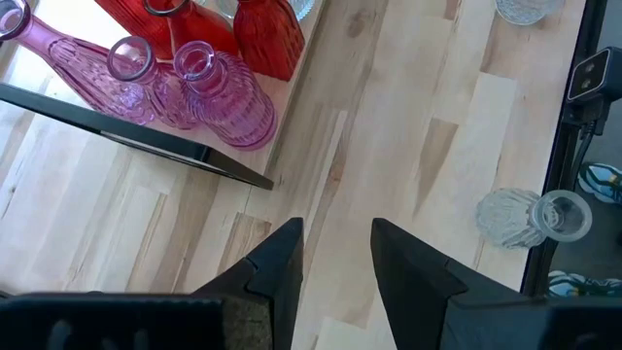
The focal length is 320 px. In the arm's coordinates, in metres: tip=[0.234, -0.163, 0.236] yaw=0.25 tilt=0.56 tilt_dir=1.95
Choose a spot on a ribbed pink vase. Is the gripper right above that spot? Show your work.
Ribbed pink vase: at (229, 103)
Where the gripper would land: (341, 240)
Offset right in the picture ≈ -0.084 m
Offset up in the picture ≈ 0.103 m
Picture right, in the arm's axes = (cos(yaw), sin(yaw)) = (cos(0.25), sin(0.25)) = (0.969, 0.247)
Picture up, in the arm's axes = (-sin(yaw), cos(yaw)) = (-0.247, 0.969)
Move = offset right × picture right + offset up × picture up = -0.084 × (0.969, 0.247) + 0.103 × (-0.247, 0.969) = (-0.107, 0.079) m
Goal = tip + move = (0.234, -0.163) + (-0.107, 0.079) = (0.127, -0.084) m
Length of the move = √((-0.107)² + 0.079²) = 0.133 m
Lined up (within 0.02 m)? 0.133 ≥ 0.02, so no
